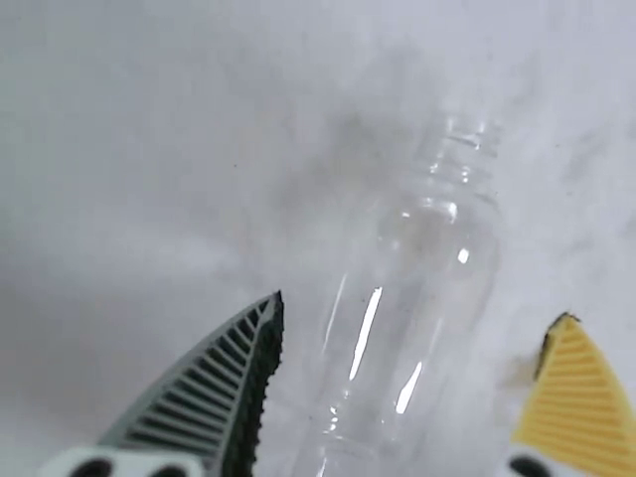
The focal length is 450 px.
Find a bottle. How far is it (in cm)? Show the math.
Location: (411, 293)
Edge pixels: (339, 282), (472, 328)
Apparent size = √((472 − 339)² + (328 − 282)²) = 141 px
Real size ≈ 4.5 cm
Distance from the camera = focal length × real size / apparent size = 450 × 4.5 / 141 = 14.4 cm
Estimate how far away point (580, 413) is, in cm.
8.9
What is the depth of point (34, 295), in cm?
14.4
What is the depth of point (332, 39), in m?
0.12
